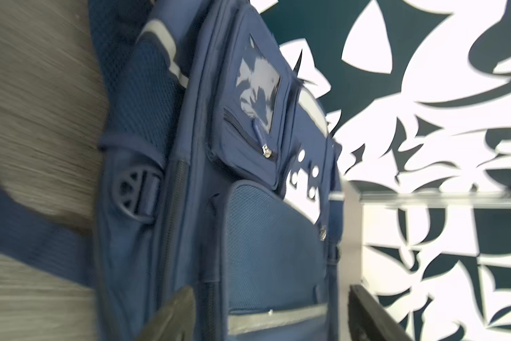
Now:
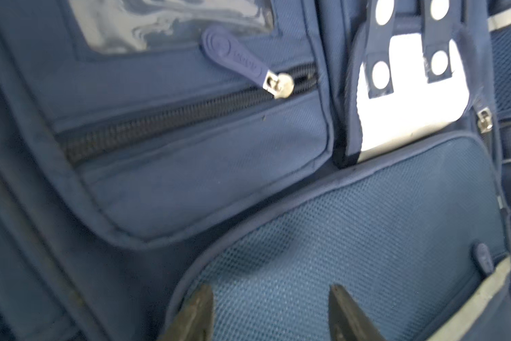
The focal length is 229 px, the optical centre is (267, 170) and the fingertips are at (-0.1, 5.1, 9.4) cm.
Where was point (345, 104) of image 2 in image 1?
[282, 178]
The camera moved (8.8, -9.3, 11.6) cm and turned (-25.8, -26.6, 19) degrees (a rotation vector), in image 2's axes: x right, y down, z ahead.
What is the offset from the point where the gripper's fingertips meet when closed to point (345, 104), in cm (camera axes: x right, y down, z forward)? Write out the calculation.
Match in image 1: (282, 178)
Lens distortion: small, but non-square pixels can throw off triangulation
Depth by eye ≈ 12.9 cm
Right of the camera ≈ 4.3 cm
Down from the camera ≈ -3.4 cm
From the fingertips = (right, down, depth) - fingertips = (4.3, -3.4, 12.9) - (-0.1, 5.1, 9.4) = (4.4, -8.5, 3.5) cm
Is that point where the fingertips would close? no
